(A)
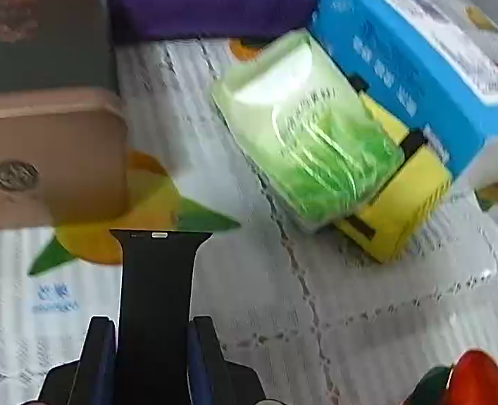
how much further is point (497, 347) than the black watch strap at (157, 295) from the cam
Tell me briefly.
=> Close to 6.5 centimetres.
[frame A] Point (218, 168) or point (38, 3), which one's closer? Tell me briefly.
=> It looks like point (38, 3) is nearer.
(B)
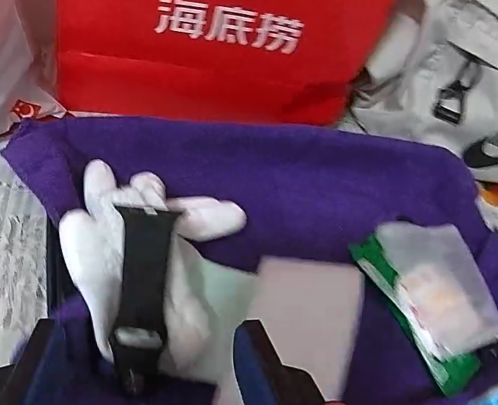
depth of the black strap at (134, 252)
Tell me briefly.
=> About 18.4 centimetres from the camera.
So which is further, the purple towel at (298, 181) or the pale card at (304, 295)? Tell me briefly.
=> It's the purple towel.
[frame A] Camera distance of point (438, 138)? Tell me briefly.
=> About 22.0 centimetres from the camera.
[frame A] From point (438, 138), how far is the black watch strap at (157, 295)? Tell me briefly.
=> roughly 17.6 centimetres
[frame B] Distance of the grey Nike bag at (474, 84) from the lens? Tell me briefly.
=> Roughly 34.1 centimetres from the viewpoint.
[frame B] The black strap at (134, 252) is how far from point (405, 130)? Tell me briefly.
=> Approximately 28.1 centimetres.
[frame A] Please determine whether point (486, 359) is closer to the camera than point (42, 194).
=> No.
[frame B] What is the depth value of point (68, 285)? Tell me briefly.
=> Approximately 18.0 centimetres.
